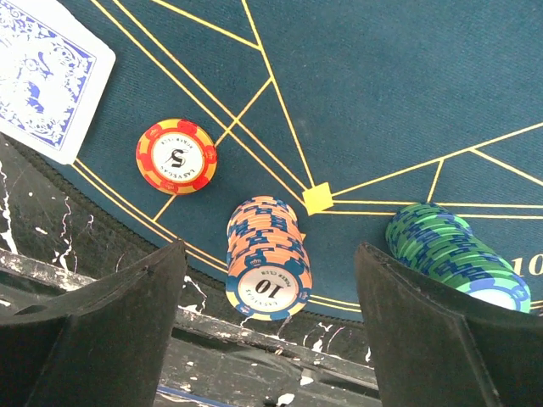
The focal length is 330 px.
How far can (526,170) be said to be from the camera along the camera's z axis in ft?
0.591

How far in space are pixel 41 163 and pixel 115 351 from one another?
0.495ft

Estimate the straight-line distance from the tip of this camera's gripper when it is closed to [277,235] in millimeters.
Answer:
12

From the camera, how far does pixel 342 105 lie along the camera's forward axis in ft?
0.551

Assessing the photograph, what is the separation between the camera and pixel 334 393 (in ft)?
0.945

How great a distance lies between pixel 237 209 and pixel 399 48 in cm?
11.6

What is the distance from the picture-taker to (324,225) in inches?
7.90

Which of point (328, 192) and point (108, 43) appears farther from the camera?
point (328, 192)

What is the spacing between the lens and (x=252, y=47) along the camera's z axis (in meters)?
0.157

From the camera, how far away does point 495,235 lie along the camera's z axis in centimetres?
20.0

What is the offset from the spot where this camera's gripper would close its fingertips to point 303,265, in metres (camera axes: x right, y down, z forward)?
(0.016, 0.007, 0.001)

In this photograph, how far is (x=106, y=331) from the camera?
7.8 centimetres

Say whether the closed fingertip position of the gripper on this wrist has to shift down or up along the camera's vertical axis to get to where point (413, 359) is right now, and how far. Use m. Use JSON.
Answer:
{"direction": "down", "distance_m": 0.021}

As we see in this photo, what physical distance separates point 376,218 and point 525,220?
0.089m

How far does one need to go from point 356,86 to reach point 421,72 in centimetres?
3.1

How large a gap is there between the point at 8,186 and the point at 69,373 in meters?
0.187

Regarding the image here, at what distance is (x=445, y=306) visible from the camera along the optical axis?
0.257ft

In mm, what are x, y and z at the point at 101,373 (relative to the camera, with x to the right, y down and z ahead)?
(-40, 39, 76)

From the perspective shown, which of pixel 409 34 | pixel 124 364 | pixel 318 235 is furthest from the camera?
pixel 318 235

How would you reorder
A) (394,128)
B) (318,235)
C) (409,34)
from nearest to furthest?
(409,34) → (394,128) → (318,235)

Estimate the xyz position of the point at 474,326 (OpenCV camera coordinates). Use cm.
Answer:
(3.8, 2.2, 6.1)

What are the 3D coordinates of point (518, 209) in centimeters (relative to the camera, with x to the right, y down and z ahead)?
(14.4, 0.2, 19.2)

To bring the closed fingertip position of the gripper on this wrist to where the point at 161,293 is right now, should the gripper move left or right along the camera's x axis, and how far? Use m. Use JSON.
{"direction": "left", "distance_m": 0.037}

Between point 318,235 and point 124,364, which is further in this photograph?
point 318,235

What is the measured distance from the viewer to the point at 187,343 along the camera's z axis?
265 millimetres

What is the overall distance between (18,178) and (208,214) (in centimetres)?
11.6

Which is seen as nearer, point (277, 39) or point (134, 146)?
point (277, 39)
